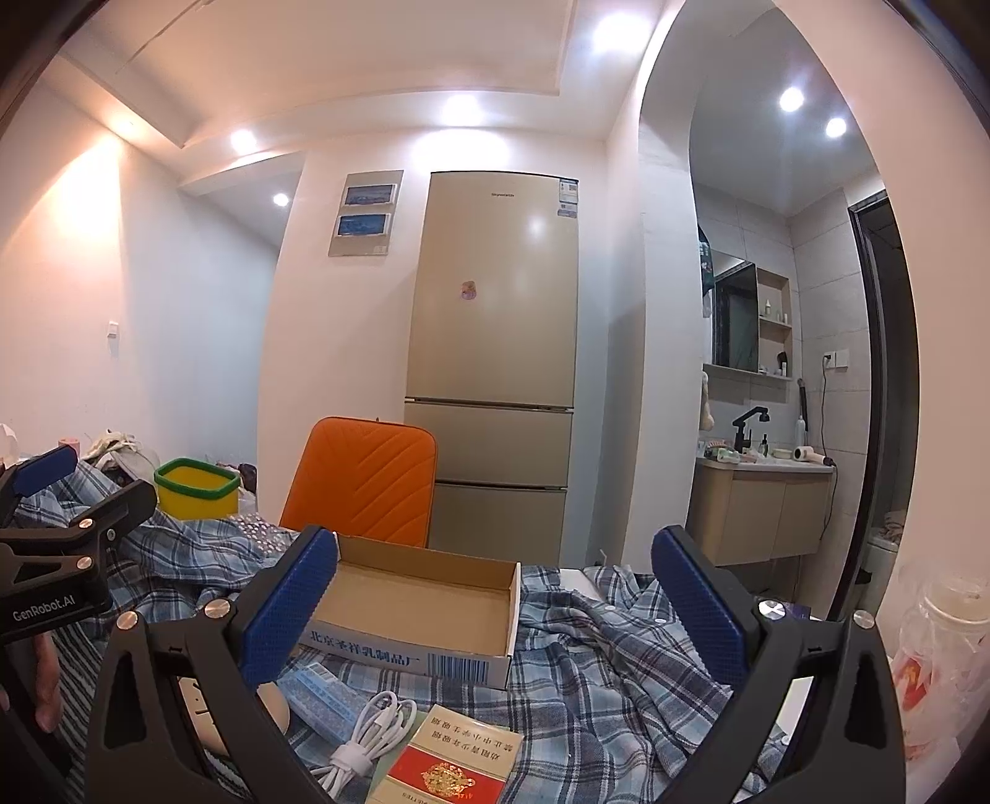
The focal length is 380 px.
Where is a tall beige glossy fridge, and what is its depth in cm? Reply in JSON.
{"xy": [493, 336], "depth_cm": 114.0}
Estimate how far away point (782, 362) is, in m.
1.59
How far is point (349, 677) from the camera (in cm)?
24.0
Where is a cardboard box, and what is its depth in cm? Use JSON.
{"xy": [396, 607], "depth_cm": 36.8}
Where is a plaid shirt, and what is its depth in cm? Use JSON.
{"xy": [613, 699], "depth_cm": 22.8}
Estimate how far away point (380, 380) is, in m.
1.66
